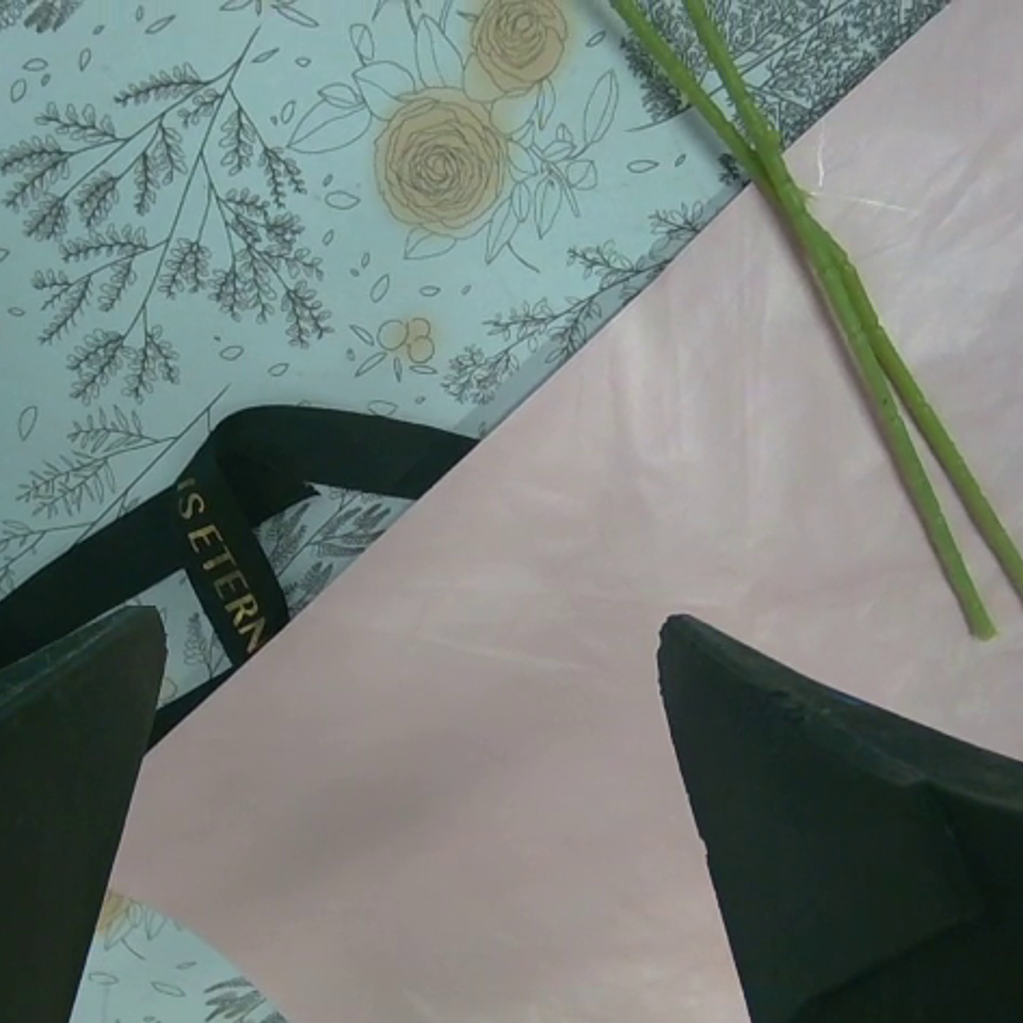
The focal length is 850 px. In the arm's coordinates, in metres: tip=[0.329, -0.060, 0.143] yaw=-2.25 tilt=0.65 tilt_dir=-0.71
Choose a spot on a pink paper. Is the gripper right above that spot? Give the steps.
Pink paper: pixel (420, 820)
Where the gripper would land: (404, 494)
Error right in the picture ≈ 0.006 m
Error up in the picture ≈ -0.117 m
Picture right, in the arm's axes = (cos(yaw), sin(yaw)) = (cos(-2.25), sin(-2.25)) = (-0.628, -0.778)
Picture up, in the arm's axes = (-sin(yaw), cos(yaw)) = (0.778, -0.628)
Move = error right × picture right + error up × picture up = 0.006 × (-0.628, -0.778) + (-0.117) × (0.778, -0.628) = (-0.095, 0.069) m
New position = tip + move = (0.329, -0.060) + (-0.095, 0.069) = (0.234, 0.009) m
Distance to move = √((-0.095)² + 0.069²) = 0.117 m
Lined up (within 0.02 m)? 0.117 ≥ 0.02, so no
